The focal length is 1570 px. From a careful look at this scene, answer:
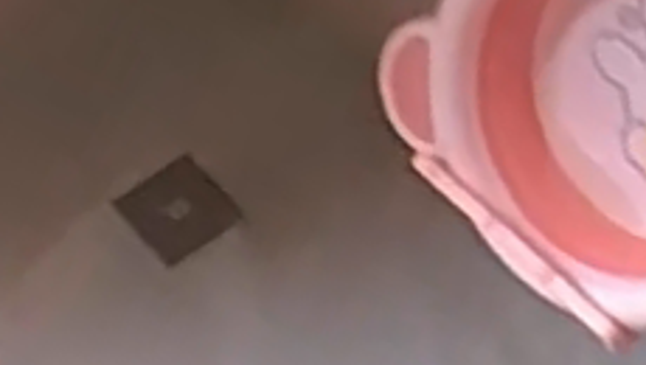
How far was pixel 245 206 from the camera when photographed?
151.6 centimetres

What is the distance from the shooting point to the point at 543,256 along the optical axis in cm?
114.6

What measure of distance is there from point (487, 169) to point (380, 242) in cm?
32.2

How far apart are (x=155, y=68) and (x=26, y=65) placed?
0.128m

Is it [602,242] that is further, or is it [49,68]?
[49,68]

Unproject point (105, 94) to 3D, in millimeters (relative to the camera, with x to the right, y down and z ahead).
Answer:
(-201, -82, 1459)

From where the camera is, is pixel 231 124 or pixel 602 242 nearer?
pixel 602 242

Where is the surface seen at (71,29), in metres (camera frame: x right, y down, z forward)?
(-0.227, -0.138, 1.424)

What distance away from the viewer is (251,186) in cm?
151.4

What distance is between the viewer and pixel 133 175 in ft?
4.979

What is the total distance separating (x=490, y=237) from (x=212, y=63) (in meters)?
0.438

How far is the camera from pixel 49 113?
1.464 metres

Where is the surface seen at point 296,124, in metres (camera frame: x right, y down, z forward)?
(-0.025, -0.054, 1.485)

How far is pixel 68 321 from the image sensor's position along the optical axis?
4.807 feet

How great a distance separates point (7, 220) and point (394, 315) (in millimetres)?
371

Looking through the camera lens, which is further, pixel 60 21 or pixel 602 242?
pixel 60 21

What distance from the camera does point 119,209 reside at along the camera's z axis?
1518 millimetres

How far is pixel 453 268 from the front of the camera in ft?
4.731

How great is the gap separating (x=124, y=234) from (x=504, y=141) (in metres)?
0.486

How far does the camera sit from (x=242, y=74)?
149.0 centimetres

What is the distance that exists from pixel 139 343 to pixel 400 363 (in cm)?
24.0
